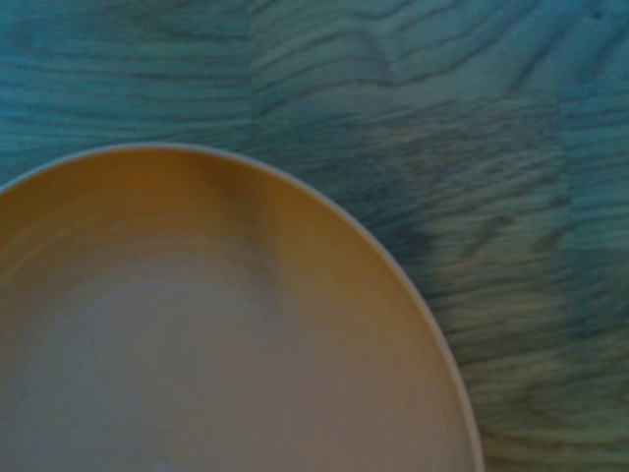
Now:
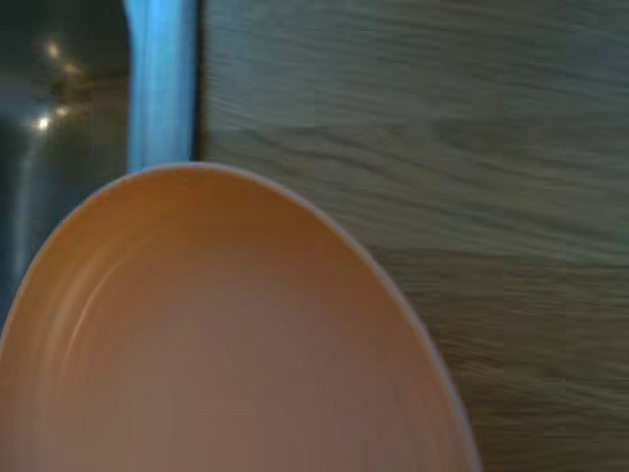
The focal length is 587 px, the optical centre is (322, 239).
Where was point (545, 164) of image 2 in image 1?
[68, 57]
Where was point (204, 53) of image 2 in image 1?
out of view
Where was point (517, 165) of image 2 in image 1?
[45, 61]
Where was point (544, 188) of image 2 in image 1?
[70, 79]
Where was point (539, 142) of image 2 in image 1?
[61, 36]
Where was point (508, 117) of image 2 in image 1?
[33, 17]
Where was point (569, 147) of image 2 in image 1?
[86, 39]
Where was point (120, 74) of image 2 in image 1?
out of view
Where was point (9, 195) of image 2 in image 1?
out of view
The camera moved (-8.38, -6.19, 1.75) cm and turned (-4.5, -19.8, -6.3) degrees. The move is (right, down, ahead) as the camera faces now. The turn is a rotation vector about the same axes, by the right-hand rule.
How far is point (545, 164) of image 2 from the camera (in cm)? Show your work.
In image 1: (68, 57)
Lens distortion: small
Corrected for the turn = (68, 57) rotated by (4.5, 19.8, 6.3) degrees = (303, 6)
Disparity in x = 303 - 545 = -242 px
Pixels from centre = 303 - 322 = -19 px
Depth = (focal length * move right - pixels from centre * move ahead) / disparity = (587 * (-8.38) - (-19) * 1.75) / (-242) = (-4919.06 - (-33.25)) / (-242) = -4885.81 / (-242) = 20.2 cm
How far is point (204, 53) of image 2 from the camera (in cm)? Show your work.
In image 1: out of view, so can't triangulate
Depth by eye ≈ 28.8 cm
